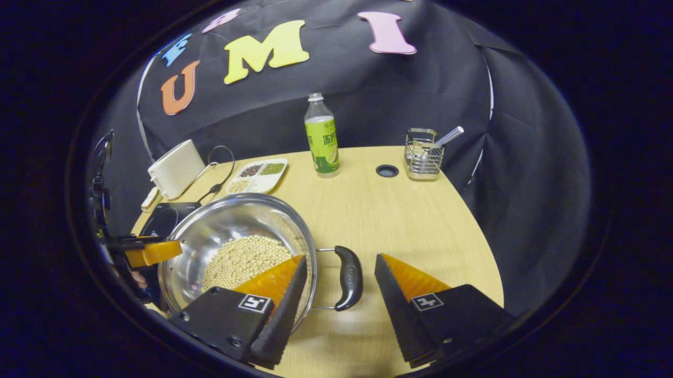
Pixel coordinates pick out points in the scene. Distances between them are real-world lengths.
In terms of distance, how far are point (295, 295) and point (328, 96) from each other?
2.010 feet

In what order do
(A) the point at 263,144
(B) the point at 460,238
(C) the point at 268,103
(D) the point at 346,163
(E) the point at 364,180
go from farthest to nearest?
(A) the point at 263,144 > (C) the point at 268,103 > (D) the point at 346,163 > (E) the point at 364,180 > (B) the point at 460,238

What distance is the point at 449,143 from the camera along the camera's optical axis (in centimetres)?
56.3

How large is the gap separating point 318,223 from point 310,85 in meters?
0.52

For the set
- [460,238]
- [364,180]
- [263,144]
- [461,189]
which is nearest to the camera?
[460,238]

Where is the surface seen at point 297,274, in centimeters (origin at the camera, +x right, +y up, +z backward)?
(-3.0, -6.9, -11.2)

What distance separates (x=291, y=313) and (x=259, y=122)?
0.68m

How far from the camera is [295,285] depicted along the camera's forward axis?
0.324 ft

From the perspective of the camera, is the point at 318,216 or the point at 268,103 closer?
the point at 318,216

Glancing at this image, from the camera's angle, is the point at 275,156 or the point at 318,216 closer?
the point at 318,216

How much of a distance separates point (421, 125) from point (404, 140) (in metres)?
0.10

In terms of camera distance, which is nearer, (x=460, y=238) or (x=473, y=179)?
(x=460, y=238)

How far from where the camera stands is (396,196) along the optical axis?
1.046ft

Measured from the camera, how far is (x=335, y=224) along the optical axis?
279mm

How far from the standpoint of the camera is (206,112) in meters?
0.48

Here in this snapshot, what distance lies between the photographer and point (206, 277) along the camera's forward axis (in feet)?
0.62

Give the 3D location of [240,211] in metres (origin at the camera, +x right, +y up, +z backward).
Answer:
(-0.164, -0.035, -0.252)

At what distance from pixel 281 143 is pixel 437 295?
688 mm

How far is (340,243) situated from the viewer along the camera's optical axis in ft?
0.81

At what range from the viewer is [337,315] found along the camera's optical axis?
6.09 inches

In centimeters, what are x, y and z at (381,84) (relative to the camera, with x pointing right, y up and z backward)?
(14.9, 42.3, -45.2)

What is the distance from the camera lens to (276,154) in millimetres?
652

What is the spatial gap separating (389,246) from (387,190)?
0.14 metres
